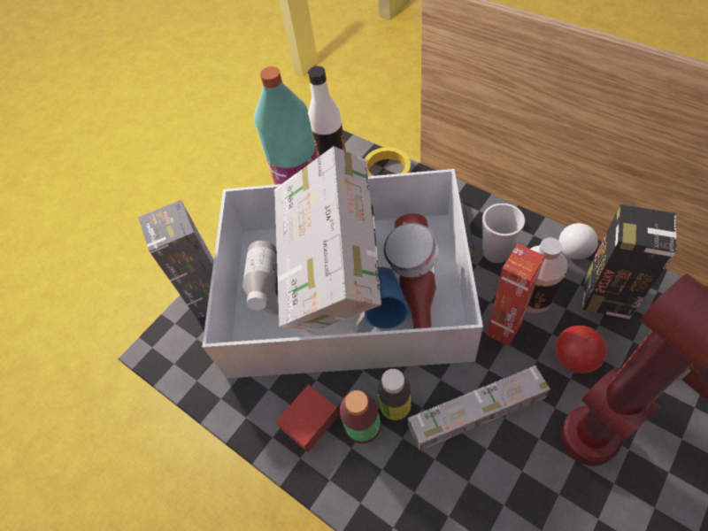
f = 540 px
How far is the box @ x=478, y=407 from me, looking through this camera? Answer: 30.8 inches
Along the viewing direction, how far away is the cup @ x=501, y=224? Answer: 37.0 inches
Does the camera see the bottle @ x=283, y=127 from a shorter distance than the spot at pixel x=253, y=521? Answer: Yes
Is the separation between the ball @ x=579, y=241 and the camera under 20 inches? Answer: No
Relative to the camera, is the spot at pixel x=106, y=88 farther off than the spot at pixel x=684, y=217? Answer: Yes
